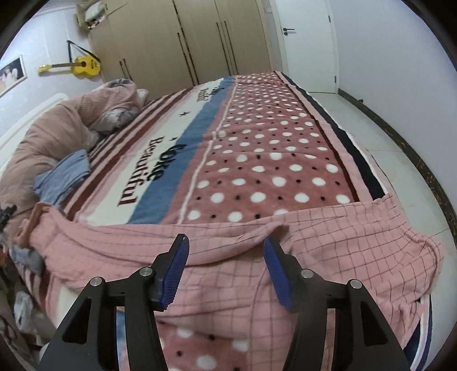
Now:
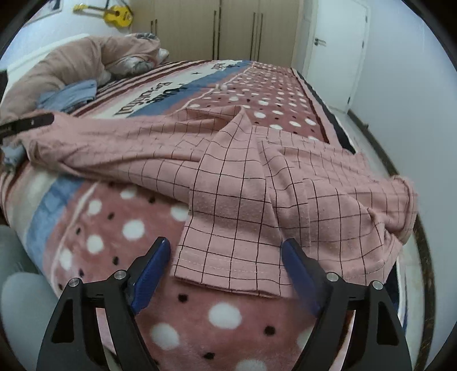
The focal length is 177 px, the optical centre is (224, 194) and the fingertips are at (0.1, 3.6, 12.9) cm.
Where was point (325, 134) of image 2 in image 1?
[350, 181]
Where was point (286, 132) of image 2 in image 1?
[316, 210]
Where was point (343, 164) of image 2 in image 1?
[377, 232]
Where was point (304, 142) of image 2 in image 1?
[337, 220]
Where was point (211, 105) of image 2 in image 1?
[223, 182]
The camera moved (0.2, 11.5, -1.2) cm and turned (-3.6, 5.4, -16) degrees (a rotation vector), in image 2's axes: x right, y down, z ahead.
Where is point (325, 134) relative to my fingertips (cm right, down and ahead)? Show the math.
In image 1: (350, 181)
Lens distortion: too large to triangulate
Depth by eye: about 24.3 cm
Right of the camera: about 16.6 cm
Down from the camera: about -9.9 cm
Offset = (right, down, depth) - fingertips = (16.6, -9.9, 24.3) - (0.1, 3.6, 12.9) = (16.5, -13.5, 11.4) cm
Would closing now pinch that exact spot? no
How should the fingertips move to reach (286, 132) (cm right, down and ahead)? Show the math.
In image 1: (316, 210)
Lens distortion: too large to triangulate
Depth by eye: about 21.2 cm
Right of the camera: about 8.2 cm
Down from the camera: about -8.1 cm
Offset = (right, down, depth) - fingertips = (8.2, -8.1, 21.2) - (0.1, 3.6, 12.9) = (8.1, -11.7, 8.3) cm
Would closing now pinch that exact spot? no
